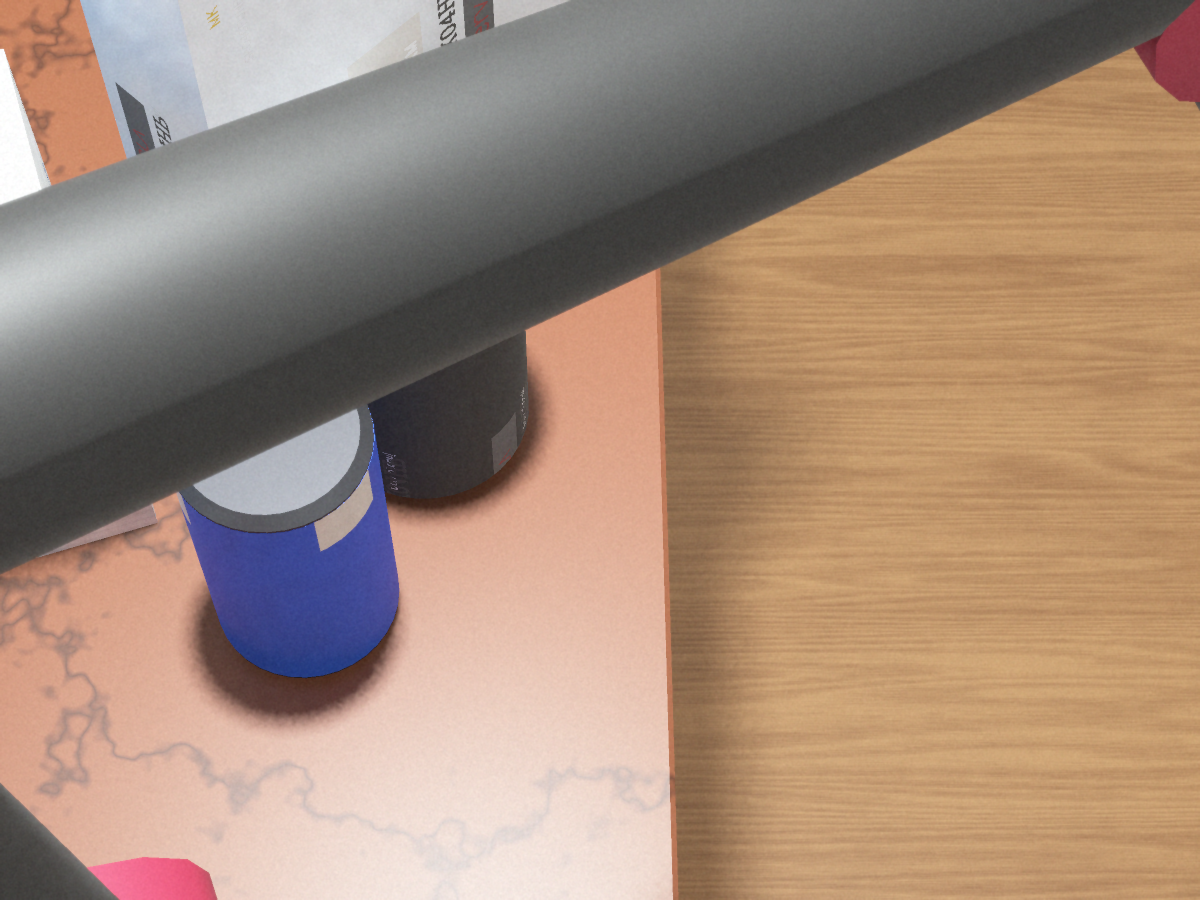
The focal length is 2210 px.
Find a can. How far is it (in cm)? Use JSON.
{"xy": [300, 550], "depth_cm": 70.1}
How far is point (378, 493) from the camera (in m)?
0.724
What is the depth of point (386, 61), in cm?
74.1
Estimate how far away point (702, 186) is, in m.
0.436
